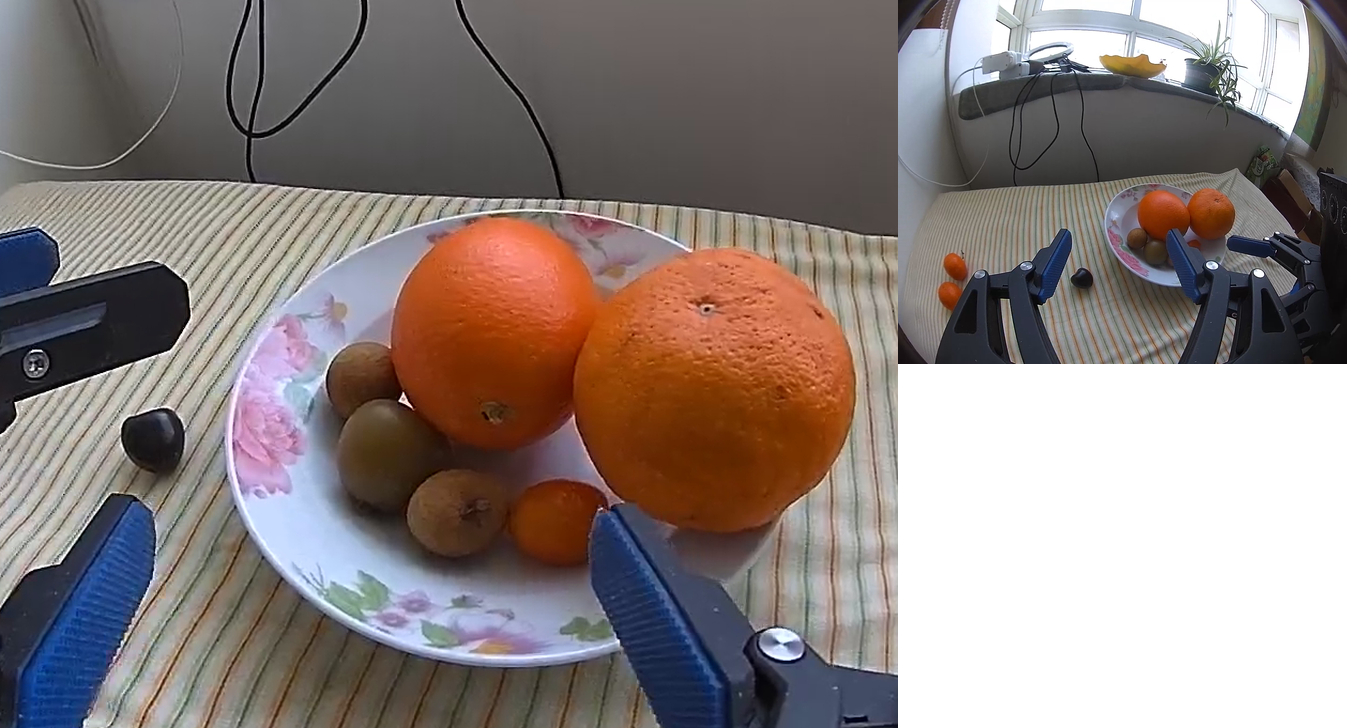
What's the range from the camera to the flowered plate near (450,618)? 154 mm
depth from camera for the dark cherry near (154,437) 220 mm
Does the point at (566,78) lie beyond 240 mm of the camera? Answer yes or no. Yes
